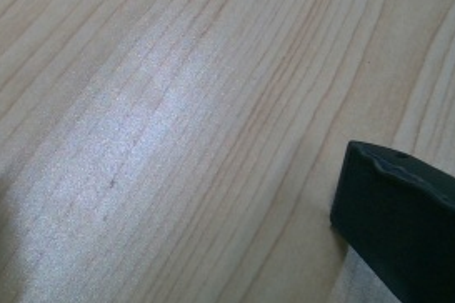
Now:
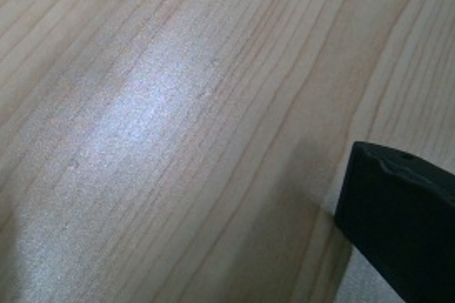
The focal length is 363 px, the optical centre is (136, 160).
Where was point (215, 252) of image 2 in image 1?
[261, 278]
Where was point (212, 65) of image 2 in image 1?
[249, 84]
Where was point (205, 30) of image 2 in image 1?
[241, 47]
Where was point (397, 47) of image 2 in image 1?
[436, 65]
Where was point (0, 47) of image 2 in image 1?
[33, 63]
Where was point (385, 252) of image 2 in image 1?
on the gripper
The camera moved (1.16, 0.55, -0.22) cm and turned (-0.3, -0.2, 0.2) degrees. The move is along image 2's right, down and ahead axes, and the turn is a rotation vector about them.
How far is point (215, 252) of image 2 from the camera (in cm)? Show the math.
Same point in image 1: (261, 278)
Lens distortion: small
With the camera's turn undone = (261, 278) rotated by (0.3, 0.2, -0.2) degrees = (263, 276)
Shift in x = 263 − 215 = 48 px
Pixels from centre = 263 − 136 = 127 px
Depth = (focal length × move right − pixels from centre × move ahead) / shift = (363 × 1.16 − 127 × (-0.22)) / 48 = (421.08 − (-27.94)) / 48 = 449.02 / 48 = 9.4 cm
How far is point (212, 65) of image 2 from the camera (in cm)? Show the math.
Same point in image 1: (249, 84)
Lens distortion: small
With the camera's turn undone = (249, 84) rotated by (0.3, 0.2, -0.2) degrees = (250, 82)
Shift in x = 250 − 212 = 38 px
Pixels from centre = 250 − 136 = 114 px
Depth = (focal length × move right − pixels from centre × move ahead) / shift = (363 × 1.16 − 114 × (-0.22)) / 38 = (421.08 − (-25.08)) / 38 = 446.16 / 38 = 11.7 cm
